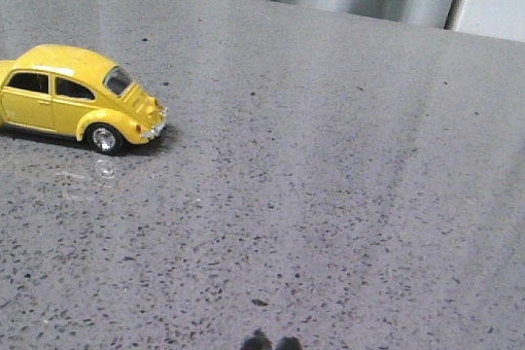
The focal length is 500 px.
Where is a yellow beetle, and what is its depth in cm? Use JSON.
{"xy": [60, 90], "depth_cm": 24.7}
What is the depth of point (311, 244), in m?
0.23
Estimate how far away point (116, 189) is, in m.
0.24
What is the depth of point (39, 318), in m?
0.17
